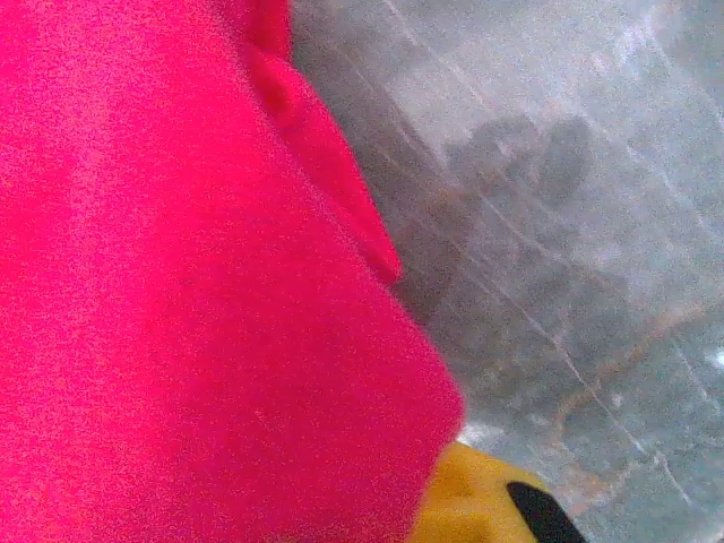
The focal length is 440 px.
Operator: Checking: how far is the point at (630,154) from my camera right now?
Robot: approx. 8.5 cm
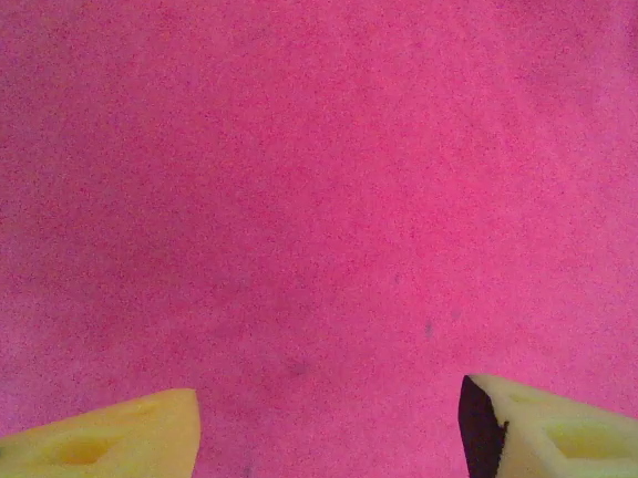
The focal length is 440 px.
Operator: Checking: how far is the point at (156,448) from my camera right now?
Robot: approx. 7.4 cm
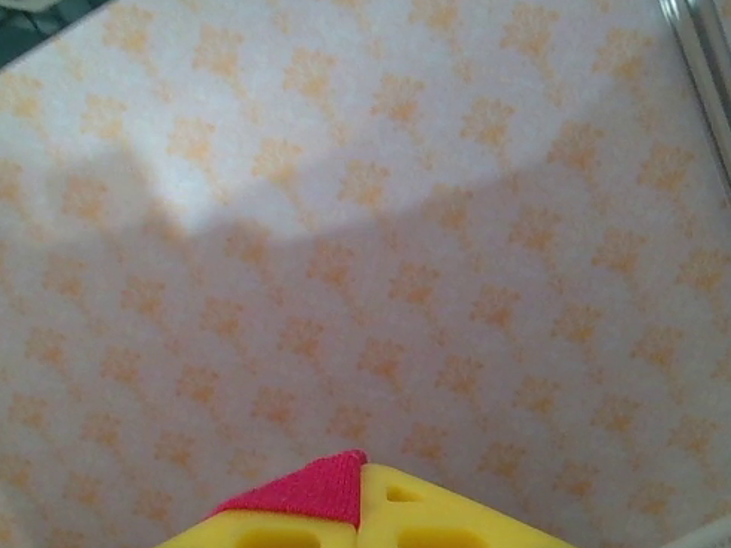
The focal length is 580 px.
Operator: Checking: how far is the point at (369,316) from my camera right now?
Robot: approx. 65.8 cm
